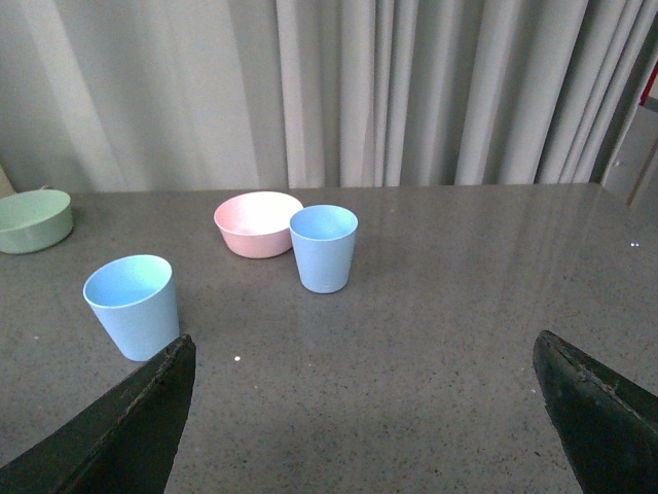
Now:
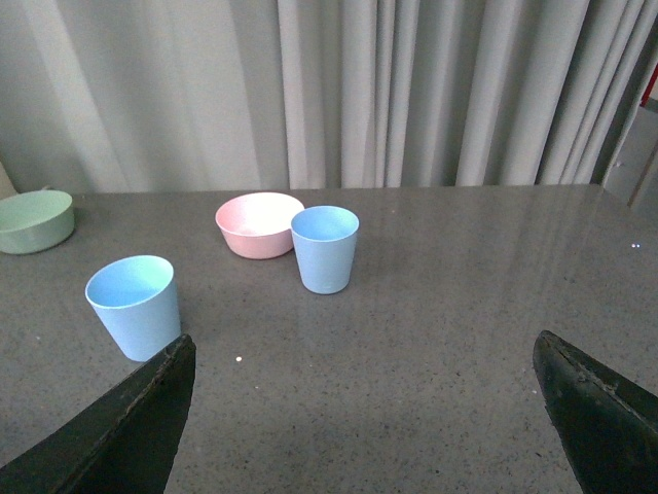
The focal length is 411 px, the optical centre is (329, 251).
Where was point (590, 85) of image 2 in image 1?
[589, 84]
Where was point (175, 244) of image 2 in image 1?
[173, 243]
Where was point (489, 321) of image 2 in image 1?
[488, 320]
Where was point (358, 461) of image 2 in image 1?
[357, 461]
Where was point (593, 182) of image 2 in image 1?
[592, 181]
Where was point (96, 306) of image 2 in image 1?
[94, 305]
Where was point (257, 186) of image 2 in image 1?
[256, 186]
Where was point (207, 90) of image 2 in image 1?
[205, 89]
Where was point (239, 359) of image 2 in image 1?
[237, 359]
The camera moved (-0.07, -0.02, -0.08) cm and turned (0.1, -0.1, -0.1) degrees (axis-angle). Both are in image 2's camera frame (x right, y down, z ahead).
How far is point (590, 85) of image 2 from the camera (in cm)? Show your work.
Match in image 1: (589, 84)
Lens distortion: small
Corrected for the turn = (589, 84) rotated by (-0.1, 0.1, 0.1) degrees = (590, 85)
Disparity in x = 590 - 590 = 0 px, too small to triangulate
Depth by eye ≈ 61.3 cm
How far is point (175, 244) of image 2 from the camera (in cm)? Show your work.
Match in image 1: (173, 243)
Lens distortion: small
Corrected for the turn = (173, 243) rotated by (-0.1, 0.1, 0.1) degrees = (174, 243)
Disparity in x = 174 - 175 = -1 px, too small to triangulate
Depth by eye ≈ 58.0 cm
